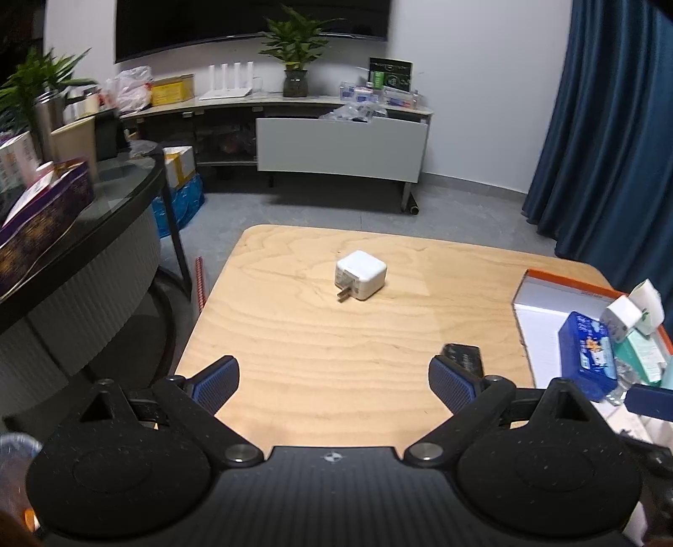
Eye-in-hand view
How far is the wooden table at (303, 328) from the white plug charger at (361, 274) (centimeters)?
7.3 centimeters or so.
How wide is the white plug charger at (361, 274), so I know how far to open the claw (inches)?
About 2.0 inches.
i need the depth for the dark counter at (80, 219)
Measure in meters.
Approximately 0.285 meters.
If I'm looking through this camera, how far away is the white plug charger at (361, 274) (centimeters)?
About 29.0 centimeters.
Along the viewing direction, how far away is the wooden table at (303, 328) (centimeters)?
27.1 centimeters.
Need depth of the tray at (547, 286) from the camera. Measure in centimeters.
It's 28.9 centimeters away.
